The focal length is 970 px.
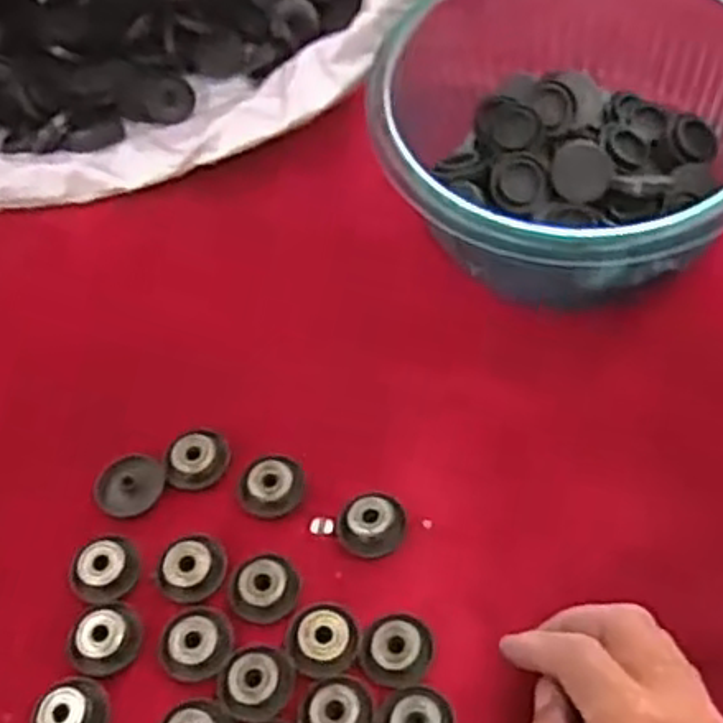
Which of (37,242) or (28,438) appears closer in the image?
(28,438)

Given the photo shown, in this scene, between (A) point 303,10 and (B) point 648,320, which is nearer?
(B) point 648,320

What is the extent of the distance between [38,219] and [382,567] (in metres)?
0.30

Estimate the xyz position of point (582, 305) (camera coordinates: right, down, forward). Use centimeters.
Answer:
(11.9, -3.0, 51.4)

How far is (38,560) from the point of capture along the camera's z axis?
18.74 inches

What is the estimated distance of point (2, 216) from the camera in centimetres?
59.5

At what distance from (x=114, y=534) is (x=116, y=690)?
3.01 inches

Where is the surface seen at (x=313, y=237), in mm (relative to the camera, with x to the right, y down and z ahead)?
(-26, -70, 560)

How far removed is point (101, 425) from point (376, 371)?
5.81 inches

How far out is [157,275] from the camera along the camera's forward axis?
22.58 inches

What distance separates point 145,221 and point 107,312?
0.197 ft

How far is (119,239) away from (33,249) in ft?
0.16

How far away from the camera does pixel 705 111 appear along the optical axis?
54.7 centimetres

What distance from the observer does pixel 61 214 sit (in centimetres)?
59.2

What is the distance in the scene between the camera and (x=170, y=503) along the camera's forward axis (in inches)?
19.03

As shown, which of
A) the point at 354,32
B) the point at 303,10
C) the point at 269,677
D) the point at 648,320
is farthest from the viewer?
the point at 303,10

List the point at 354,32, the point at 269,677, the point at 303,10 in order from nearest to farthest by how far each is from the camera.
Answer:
the point at 269,677 < the point at 354,32 < the point at 303,10

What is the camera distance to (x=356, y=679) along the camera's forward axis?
0.42 m

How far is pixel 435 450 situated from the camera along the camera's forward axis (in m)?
0.48

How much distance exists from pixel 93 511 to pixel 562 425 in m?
0.24

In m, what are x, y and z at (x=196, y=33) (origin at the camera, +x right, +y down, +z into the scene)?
(-0.104, -0.210, 0.647)

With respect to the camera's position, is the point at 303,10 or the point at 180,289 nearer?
the point at 180,289

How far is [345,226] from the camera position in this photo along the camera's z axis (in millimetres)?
558
